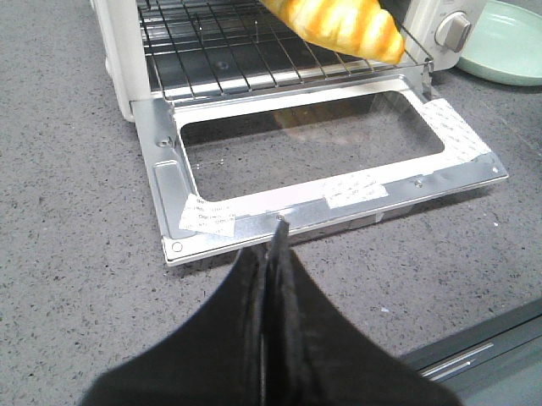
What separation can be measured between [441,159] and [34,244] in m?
0.33

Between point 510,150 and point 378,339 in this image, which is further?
point 510,150

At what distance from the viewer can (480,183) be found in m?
0.34

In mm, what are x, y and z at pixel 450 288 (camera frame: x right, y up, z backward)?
(134, -78, -313)

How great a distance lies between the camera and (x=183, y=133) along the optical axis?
400 millimetres

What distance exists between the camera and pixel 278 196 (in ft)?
1.03

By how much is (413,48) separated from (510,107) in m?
0.14

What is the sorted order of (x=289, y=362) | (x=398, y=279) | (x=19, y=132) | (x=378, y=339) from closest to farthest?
(x=289, y=362), (x=378, y=339), (x=398, y=279), (x=19, y=132)

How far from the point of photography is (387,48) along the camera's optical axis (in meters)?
0.36

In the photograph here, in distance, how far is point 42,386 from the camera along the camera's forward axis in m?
0.25

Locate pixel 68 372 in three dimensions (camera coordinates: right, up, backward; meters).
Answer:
(-0.123, -0.114, -0.253)

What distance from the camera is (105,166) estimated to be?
364 mm

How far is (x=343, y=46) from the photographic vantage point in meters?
0.36

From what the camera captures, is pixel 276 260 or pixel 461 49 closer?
pixel 276 260

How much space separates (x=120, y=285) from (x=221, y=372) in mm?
257

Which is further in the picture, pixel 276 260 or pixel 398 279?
pixel 398 279

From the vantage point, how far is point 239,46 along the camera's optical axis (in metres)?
0.44

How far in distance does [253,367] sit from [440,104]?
382mm

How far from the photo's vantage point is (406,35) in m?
0.42

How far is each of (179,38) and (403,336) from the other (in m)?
0.35

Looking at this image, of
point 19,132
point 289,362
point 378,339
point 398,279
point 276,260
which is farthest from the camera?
point 19,132

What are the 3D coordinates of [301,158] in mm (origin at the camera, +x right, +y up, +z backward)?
(28, 24, -391)

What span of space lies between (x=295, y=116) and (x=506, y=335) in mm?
266
